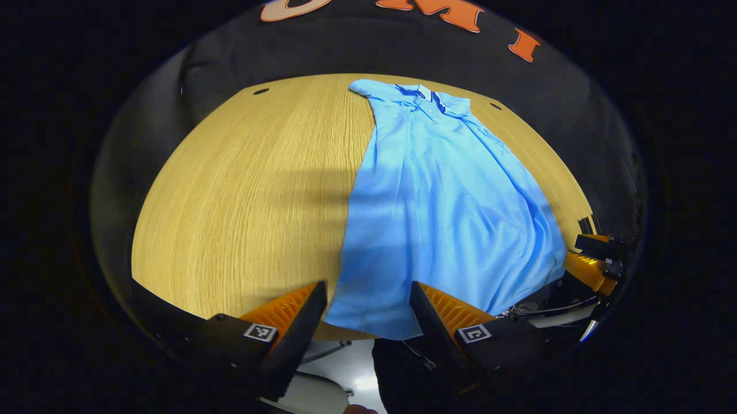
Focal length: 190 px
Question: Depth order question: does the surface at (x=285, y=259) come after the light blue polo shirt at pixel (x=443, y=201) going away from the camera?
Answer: no

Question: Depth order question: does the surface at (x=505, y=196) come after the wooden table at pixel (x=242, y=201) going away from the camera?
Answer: yes

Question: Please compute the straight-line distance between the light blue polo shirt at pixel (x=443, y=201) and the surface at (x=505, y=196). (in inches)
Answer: 4.6 in

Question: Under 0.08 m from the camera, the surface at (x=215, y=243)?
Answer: no

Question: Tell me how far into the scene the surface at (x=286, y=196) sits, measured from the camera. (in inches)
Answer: 7.6 in

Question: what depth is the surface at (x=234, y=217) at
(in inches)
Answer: 6.8 in

